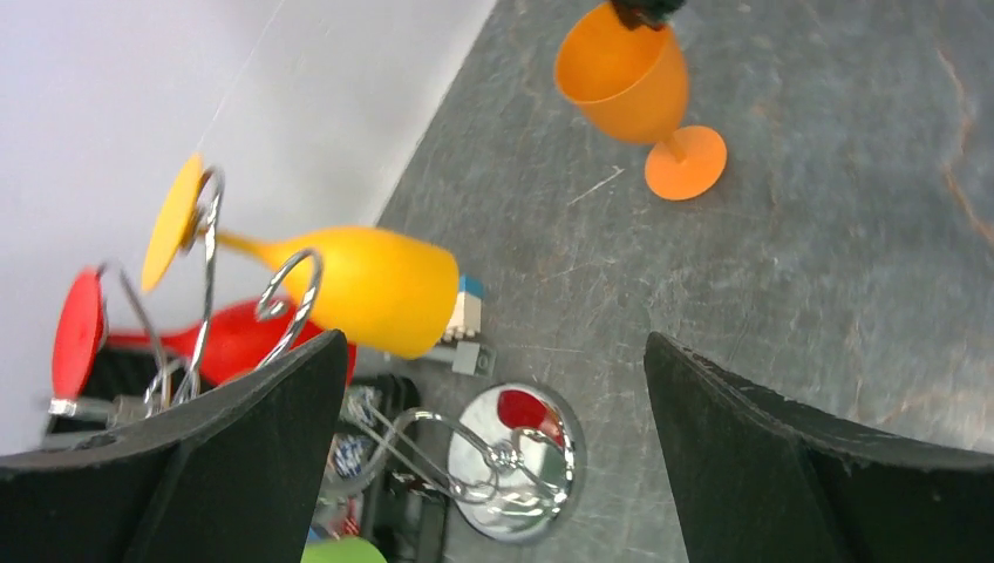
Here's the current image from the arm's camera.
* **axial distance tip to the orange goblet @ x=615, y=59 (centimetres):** 29.4
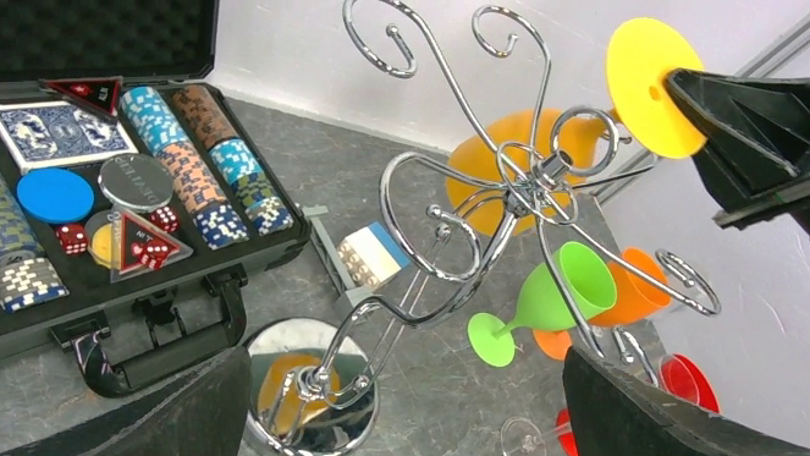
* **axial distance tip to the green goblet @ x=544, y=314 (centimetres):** 26.6
